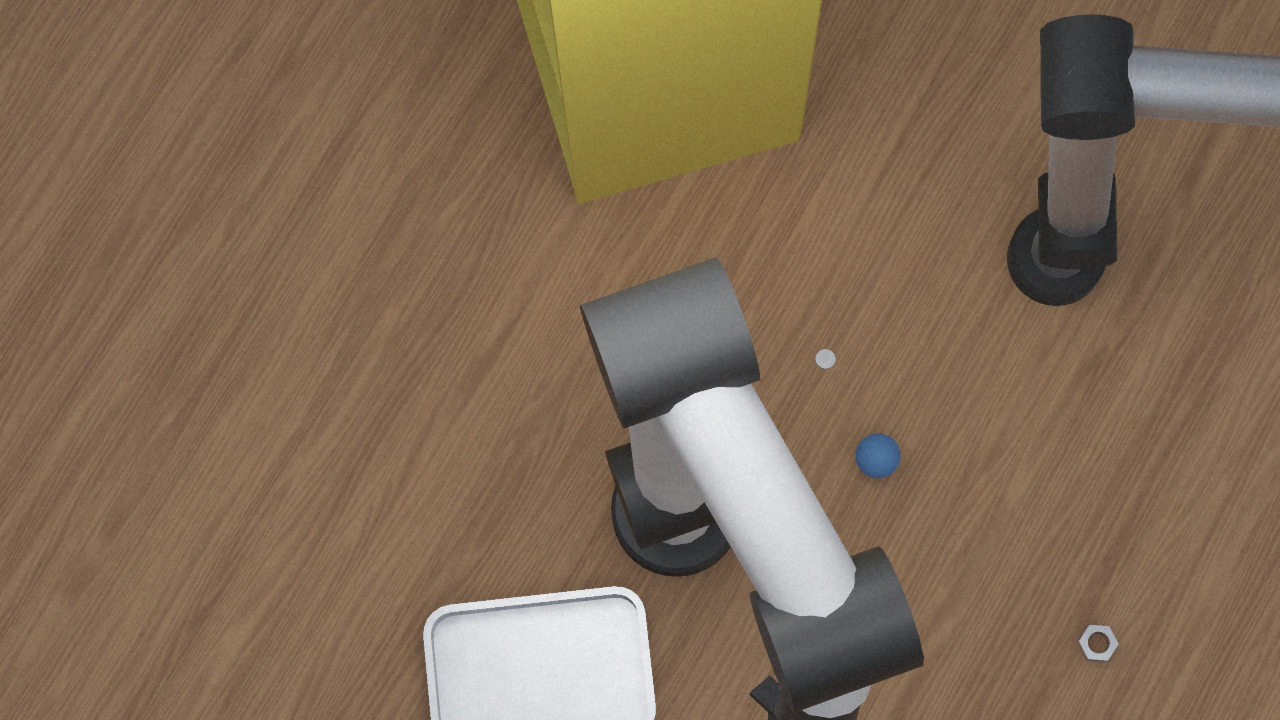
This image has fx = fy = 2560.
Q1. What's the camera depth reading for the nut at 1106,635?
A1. 2.39 m.

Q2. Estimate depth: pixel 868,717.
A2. 2.39 m.

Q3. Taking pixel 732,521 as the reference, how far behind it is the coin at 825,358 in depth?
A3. 0.65 m.

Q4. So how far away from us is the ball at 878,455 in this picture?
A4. 2.41 m.

